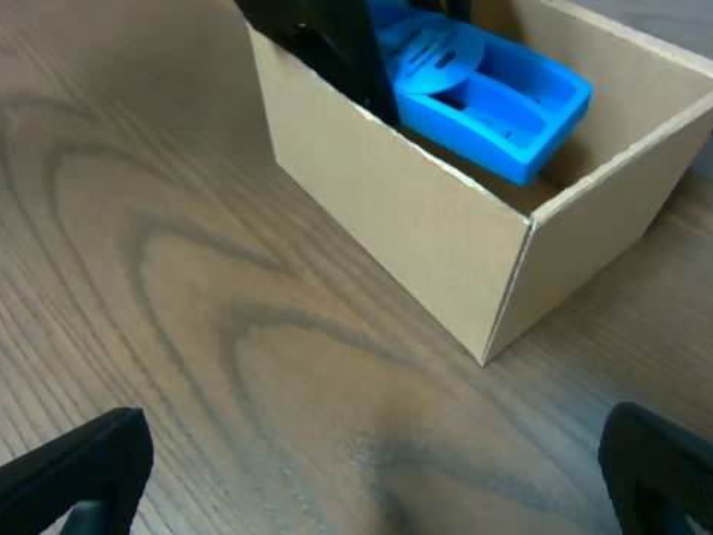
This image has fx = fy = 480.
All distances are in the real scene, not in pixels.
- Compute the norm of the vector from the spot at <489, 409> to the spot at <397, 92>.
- 14.8 cm
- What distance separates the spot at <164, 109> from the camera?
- 37.3 cm
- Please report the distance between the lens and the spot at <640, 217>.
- 24.2 cm
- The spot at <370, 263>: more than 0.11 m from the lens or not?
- yes
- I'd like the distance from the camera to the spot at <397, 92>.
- 21.1 cm
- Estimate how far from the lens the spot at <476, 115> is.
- 20.8 cm
